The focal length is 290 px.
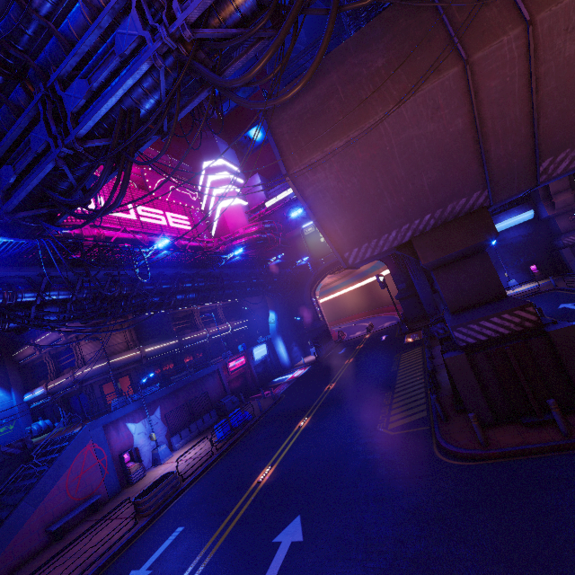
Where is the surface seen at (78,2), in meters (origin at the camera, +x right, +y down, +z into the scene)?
(-6.60, -9.01, 9.09)

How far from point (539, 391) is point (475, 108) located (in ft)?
30.8

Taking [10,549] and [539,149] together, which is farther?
[10,549]

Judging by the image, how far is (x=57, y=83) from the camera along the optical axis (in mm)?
9383

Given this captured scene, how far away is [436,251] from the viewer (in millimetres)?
11234

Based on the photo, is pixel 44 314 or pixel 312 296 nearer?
pixel 44 314

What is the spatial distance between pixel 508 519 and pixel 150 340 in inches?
1236

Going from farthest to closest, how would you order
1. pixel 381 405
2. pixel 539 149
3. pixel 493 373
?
pixel 381 405 > pixel 493 373 > pixel 539 149

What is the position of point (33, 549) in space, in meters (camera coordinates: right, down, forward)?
(-12.41, 12.81, 14.06)

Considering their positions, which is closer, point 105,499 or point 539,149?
point 539,149

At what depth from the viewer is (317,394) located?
75.1 ft

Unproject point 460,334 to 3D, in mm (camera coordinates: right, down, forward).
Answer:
(6645, 1812, 11047)

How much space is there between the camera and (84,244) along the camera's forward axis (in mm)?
27375

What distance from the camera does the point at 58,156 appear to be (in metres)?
9.61

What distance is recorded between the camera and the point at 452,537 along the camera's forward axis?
701 centimetres

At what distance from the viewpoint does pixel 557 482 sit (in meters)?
7.40

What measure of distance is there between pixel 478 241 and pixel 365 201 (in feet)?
14.6

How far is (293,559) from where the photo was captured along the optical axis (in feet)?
26.8

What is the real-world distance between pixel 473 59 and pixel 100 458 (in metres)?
25.6

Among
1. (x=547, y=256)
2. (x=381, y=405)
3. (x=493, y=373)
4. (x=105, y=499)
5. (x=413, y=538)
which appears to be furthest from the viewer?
(x=547, y=256)

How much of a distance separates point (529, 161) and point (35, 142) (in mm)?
16770

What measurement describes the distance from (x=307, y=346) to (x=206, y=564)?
35.3 m

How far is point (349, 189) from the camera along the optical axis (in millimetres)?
10242
